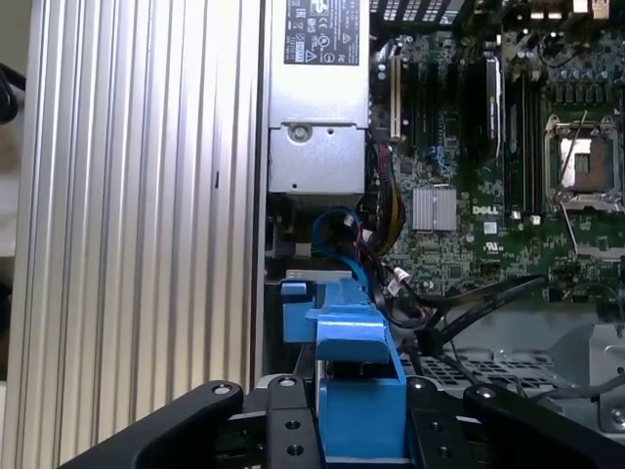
**What's the range from the camera to the power supply at 317,98?
1) 38.2 cm
2) 25.3 cm
3) 57.6 cm**
2) 25.3 cm

**distance point 91,155 and the power supply at 317,98
1) 43.6 cm
2) 30.2 cm**
2) 30.2 cm

**what is distance of point 126,388 to the camera
1) 138.9 cm
2) 256.2 cm
3) 75.3 cm
4) 40.8 cm**
4) 40.8 cm

**How far is point 126,388 to point 212,23?
1) 41.2 cm
2) 59.3 cm
3) 85.4 cm**
1) 41.2 cm

**Quick one: depth of the motherboard at 476,181?
1) 39.4 cm
2) 73.8 cm
3) 21.1 cm
4) 138.0 cm**
1) 39.4 cm

**What's the camera's distance to point 212,23?
1) 22.9 cm
2) 81.9 cm
3) 12.1 cm
4) 43.3 cm**
4) 43.3 cm

**What is the depth value of point 540,203?
1) 38.3 cm
2) 21.2 cm
3) 11.7 cm**
1) 38.3 cm

